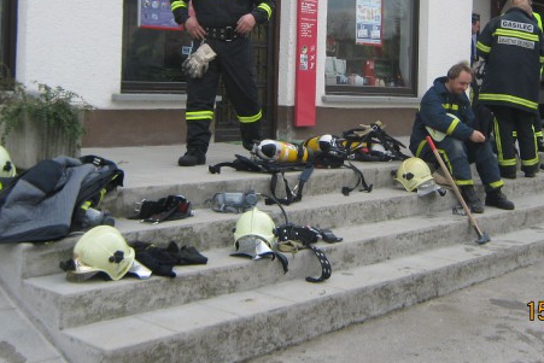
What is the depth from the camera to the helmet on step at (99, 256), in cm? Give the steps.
Edges: (72, 253), (134, 253)
True size parallel to the image plane ≈ 33.8 cm
Apparent size = 134 - 72 = 62 px
Focal length ≈ 750 px
Depth = focal length · true size / apparent size = 750 · 33.8 / 62 = 408.9 cm
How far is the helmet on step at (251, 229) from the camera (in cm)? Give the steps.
Edges: (254, 207), (254, 258)
True size parallel to the image plane ≈ 33.6 cm
Apparent size = 258 - 207 = 51 px
Depth = focal length · true size / apparent size = 750 · 33.6 / 51 = 494.1 cm
